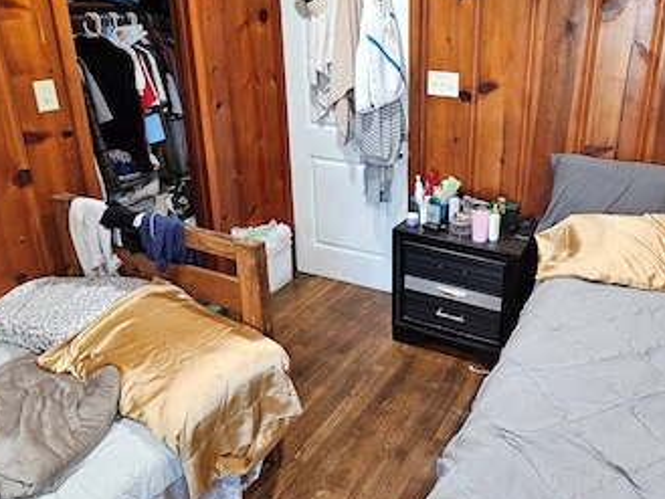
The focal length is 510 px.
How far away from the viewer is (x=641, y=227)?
1798 mm

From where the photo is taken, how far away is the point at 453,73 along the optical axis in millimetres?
2387

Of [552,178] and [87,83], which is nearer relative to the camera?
[552,178]

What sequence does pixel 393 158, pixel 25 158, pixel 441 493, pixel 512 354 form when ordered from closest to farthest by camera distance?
pixel 441 493
pixel 512 354
pixel 25 158
pixel 393 158

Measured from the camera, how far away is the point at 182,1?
2.58 metres

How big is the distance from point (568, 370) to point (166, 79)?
2746mm

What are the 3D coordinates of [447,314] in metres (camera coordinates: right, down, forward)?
(0.58, 0.30, 2.46)

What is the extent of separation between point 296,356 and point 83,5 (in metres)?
2.15

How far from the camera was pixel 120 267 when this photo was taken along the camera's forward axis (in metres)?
2.31

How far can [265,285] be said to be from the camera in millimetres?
1957

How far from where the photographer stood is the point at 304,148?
307 cm

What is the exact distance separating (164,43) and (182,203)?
96cm

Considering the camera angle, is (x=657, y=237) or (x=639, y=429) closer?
(x=639, y=429)

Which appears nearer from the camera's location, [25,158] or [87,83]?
[25,158]

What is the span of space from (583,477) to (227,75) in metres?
2.55

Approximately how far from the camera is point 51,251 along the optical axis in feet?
7.77

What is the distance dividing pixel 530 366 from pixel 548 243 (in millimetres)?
739

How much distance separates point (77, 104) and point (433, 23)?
1568mm

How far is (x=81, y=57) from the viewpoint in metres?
2.92

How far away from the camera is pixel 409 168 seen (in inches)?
108

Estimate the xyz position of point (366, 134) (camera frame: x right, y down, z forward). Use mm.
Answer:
(201, -617, 2648)

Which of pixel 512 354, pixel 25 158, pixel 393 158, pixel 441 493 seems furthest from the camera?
pixel 393 158

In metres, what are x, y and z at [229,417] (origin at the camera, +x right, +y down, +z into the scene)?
(-0.27, 0.48, 1.74)
